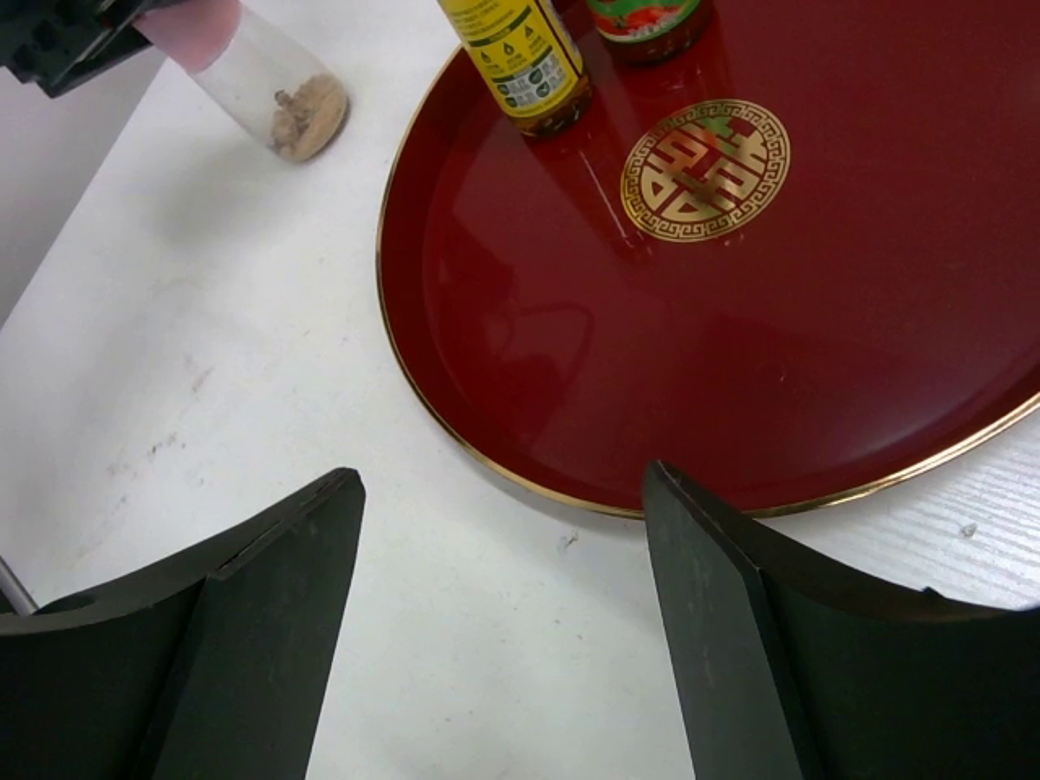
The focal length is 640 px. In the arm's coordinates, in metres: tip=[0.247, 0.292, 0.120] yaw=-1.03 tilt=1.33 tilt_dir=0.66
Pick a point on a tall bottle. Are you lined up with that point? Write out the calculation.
Tall bottle: pixel (525, 56)
Going straight down, the gripper lands at: (637, 552)
Offset right in the image ~ -0.012 m
Offset up in the image ~ 0.198 m
Image right, in the arm's axes = (cos(yaw), sin(yaw)) = (cos(-1.03), sin(-1.03)) = (0.515, -0.857)
Image up, in the arm's axes = (-sin(yaw), cos(yaw)) = (0.857, 0.515)
Move = offset right * image right + offset up * image up = -0.012 * (0.515, -0.857) + 0.198 * (0.857, 0.515) = (0.164, 0.112) m
New position = tip + move = (0.247, 0.292) + (0.164, 0.112) = (0.411, 0.404) m
Length of the move = sqrt(0.164**2 + 0.112**2) = 0.199 m
Lined up (within 0.02 m)? 0.199 >= 0.02, so no
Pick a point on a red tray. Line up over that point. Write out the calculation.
Red tray: pixel (792, 316)
Going straight down, the gripper lands at: (637, 552)
Offset right in the image ~ 0.067 m
Offset up in the image ~ 0.077 m
Image right, in the arm's axes = (cos(yaw), sin(yaw)) = (cos(-1.03), sin(-1.03)) = (0.515, -0.857)
Image up, in the arm's axes = (-sin(yaw), cos(yaw)) = (0.857, 0.515)
Move = offset right * image right + offset up * image up = 0.067 * (0.515, -0.857) + 0.077 * (0.857, 0.515) = (0.100, -0.018) m
New position = tip + move = (0.247, 0.292) + (0.100, -0.018) = (0.347, 0.274) m
Length of the move = sqrt(0.100**2 + (-0.018)**2) = 0.102 m
Lined up before the move (within 0.02 m)? 0.102 >= 0.02, so no
